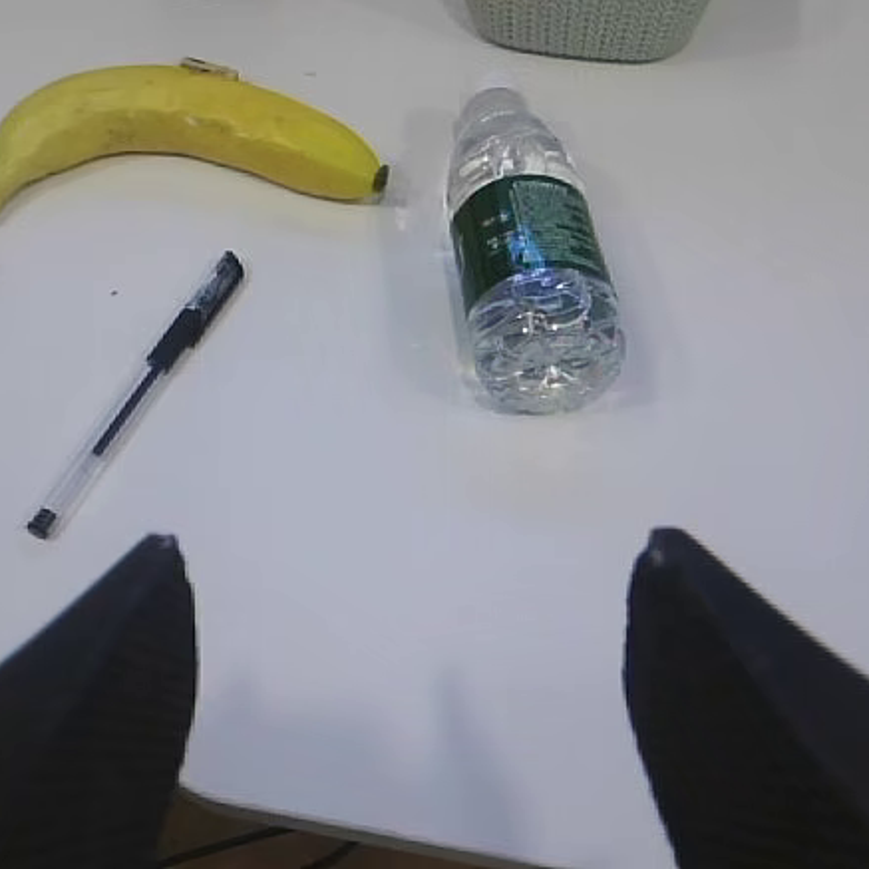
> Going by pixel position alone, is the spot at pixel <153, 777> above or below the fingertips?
below
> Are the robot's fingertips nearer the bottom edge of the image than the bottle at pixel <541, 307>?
yep
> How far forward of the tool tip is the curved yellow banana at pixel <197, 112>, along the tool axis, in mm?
376
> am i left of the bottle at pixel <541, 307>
yep
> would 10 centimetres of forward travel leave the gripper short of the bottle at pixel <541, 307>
yep
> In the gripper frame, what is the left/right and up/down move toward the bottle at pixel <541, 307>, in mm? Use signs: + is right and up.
[55, -61]
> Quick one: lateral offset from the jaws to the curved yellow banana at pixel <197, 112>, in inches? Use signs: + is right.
-3.6
